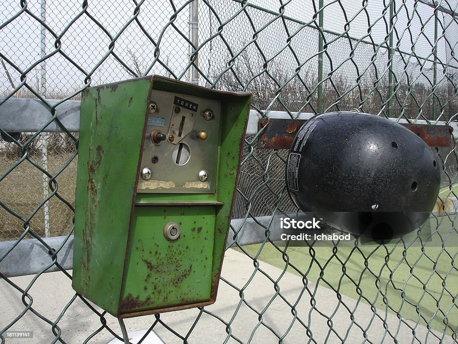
**Question:** What's the minimum gripper opening that fits around the green metal token box, in millimeters?
**Answer:** approx. 208 mm

**Question:** how wide the metal faceplate is, in millimeters?
**Answer:** approx. 100 mm

**Question:** How long is the green metal token box, in millimeters?
**Answer:** approx. 321 mm

**Question:** Tell me the distance from the viewpoint to the green metal token box. Give it in millimeters.
**Answer:** approx. 799 mm

